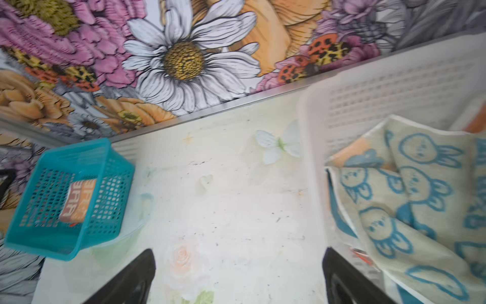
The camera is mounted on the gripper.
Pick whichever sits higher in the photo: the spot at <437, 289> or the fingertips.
The fingertips
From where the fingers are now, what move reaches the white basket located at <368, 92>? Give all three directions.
Right: 198 millimeters, up: 59 millimeters and forward: 207 millimeters
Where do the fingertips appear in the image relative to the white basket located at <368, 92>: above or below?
Below
